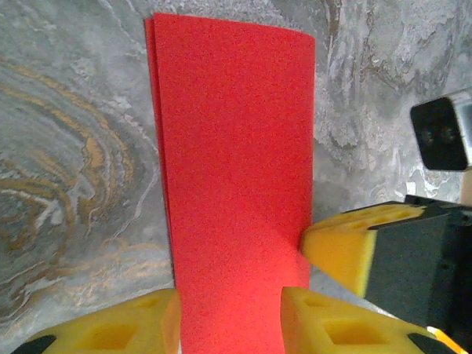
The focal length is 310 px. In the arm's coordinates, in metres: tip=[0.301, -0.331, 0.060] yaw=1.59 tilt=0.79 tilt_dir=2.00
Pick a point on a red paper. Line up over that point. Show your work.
Red paper: at (232, 82)
Spot straight below the gripper: (156, 263)
Error right in the picture ≈ 0.038 m
Error up in the picture ≈ 0.074 m
Picture right, in the arm's axes = (cos(yaw), sin(yaw)) = (cos(1.59), sin(1.59)) = (-0.019, 1.000)
Picture up, in the arm's axes = (-sin(yaw), cos(yaw)) = (-1.000, -0.019)
Move = error right × picture right + error up × picture up = 0.038 × (-0.019, 1.000) + 0.074 × (-1.000, -0.019) = (-0.075, 0.037) m
Target = tip + move = (0.301, -0.331) + (-0.075, 0.037) = (0.226, -0.294) m
Distance to move = √((-0.075)² + 0.037²) = 0.084 m
Lined up already (within 0.02 m)? 0.084 ≥ 0.02, so no
